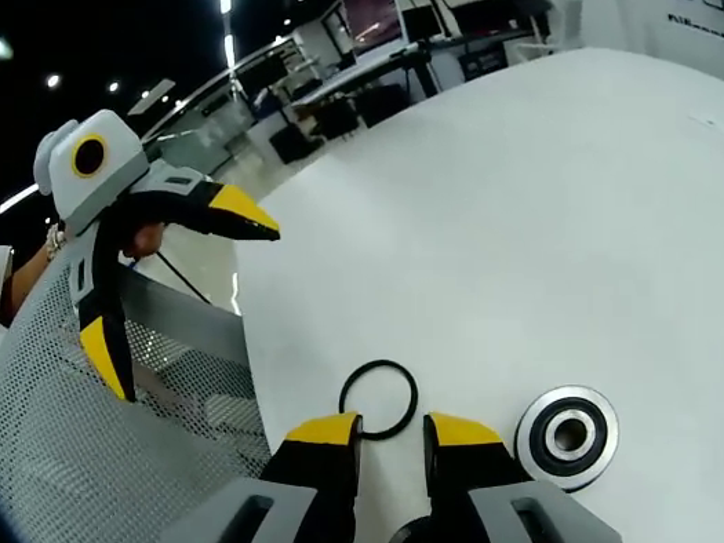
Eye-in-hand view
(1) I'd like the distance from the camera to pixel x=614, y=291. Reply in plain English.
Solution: Roughly 0.112 meters.
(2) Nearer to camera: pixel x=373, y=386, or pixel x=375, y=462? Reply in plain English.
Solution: Pixel x=375, y=462 is the nearer one.
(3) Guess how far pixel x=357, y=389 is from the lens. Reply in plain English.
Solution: 0.151 meters.
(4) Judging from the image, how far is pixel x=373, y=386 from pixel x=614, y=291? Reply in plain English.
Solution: Close to 0.142 meters.
